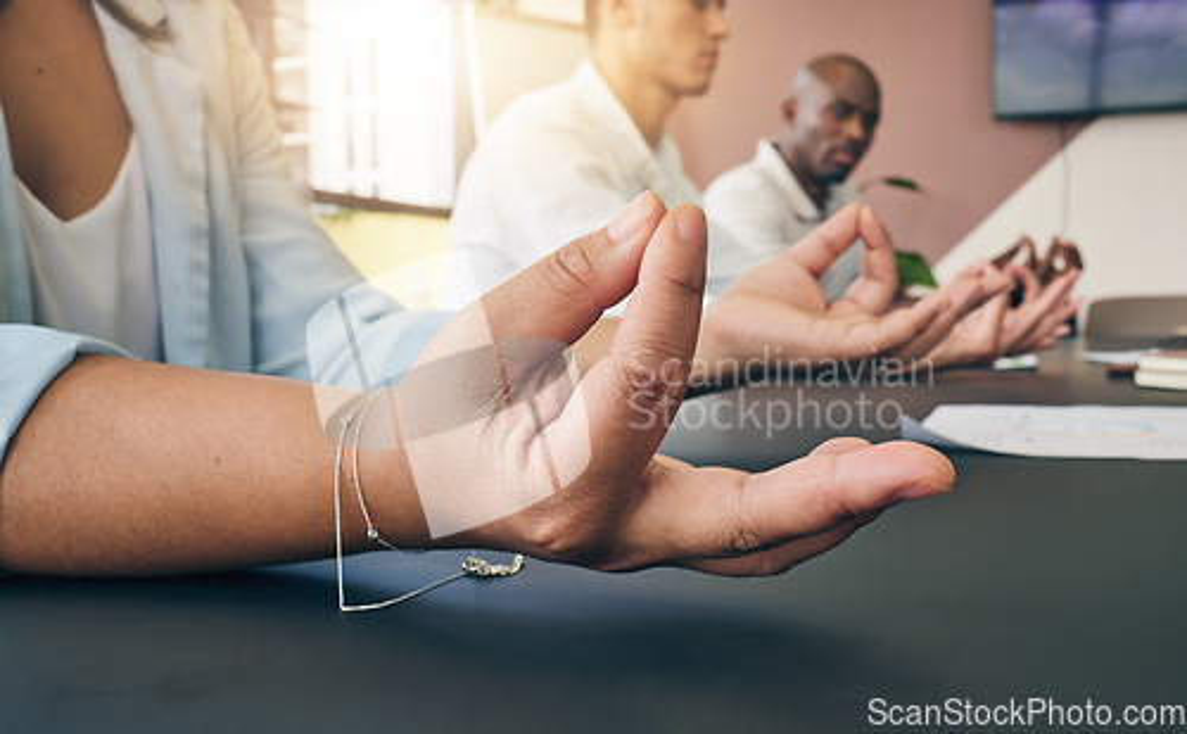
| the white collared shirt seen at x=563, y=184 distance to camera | 80.6 inches |
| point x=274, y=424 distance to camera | 39.7 inches |
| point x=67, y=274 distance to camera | 51.4 inches |
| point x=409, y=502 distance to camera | 38.6 inches |
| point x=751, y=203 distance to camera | 120.7 inches |
